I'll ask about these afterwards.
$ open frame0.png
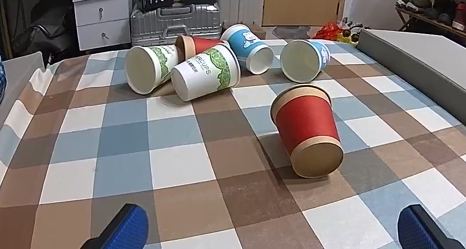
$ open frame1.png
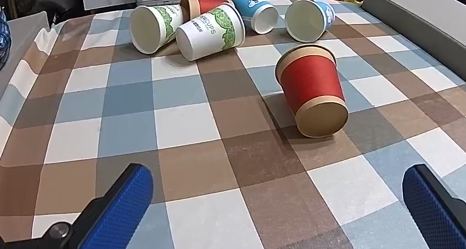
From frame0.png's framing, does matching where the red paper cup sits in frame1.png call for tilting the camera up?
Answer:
no
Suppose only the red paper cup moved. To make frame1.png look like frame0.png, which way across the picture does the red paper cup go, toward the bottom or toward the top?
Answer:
toward the bottom
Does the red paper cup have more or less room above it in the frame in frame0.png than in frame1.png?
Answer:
more
